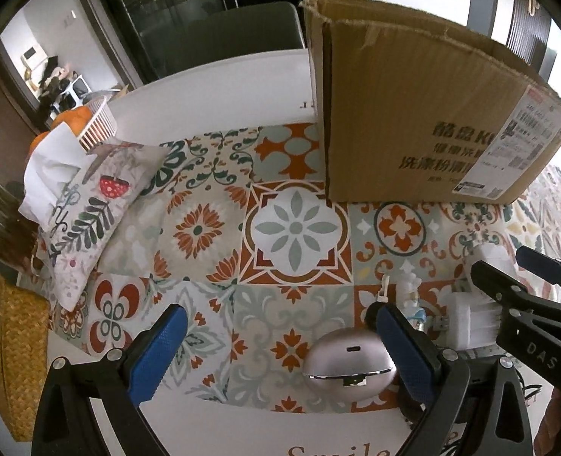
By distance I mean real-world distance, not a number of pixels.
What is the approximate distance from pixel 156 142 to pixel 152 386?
33.5cm

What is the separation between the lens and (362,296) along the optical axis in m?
0.165

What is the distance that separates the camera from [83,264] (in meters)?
0.184

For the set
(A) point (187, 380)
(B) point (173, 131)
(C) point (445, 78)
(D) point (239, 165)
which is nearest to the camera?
(C) point (445, 78)

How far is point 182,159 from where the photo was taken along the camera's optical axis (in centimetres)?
26.7

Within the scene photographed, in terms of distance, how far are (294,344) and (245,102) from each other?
31.7 cm

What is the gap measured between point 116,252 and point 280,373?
217mm

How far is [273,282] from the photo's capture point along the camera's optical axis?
18.1cm

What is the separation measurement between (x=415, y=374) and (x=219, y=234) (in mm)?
184

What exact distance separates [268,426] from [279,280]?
12.0 cm

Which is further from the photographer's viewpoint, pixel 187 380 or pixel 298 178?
pixel 298 178

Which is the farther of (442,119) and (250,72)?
(250,72)

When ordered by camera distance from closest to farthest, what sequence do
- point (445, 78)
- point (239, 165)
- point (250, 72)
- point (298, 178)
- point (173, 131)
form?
point (445, 78) < point (298, 178) < point (239, 165) < point (173, 131) < point (250, 72)

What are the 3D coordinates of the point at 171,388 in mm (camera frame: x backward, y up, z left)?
(-147, -136, 94)

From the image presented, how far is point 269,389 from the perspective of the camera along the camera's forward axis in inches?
5.59

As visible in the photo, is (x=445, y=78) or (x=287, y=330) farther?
(x=287, y=330)

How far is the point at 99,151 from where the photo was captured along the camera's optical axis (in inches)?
8.34

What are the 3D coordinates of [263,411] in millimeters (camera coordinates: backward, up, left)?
(-134, -136, 13)

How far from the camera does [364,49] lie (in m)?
0.077

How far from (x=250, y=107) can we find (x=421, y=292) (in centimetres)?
30.6

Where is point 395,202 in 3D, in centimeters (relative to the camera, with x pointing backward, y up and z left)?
(-19.7, 2.5, -10.6)

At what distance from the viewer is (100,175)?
7.84 inches

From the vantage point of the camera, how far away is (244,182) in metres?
0.232
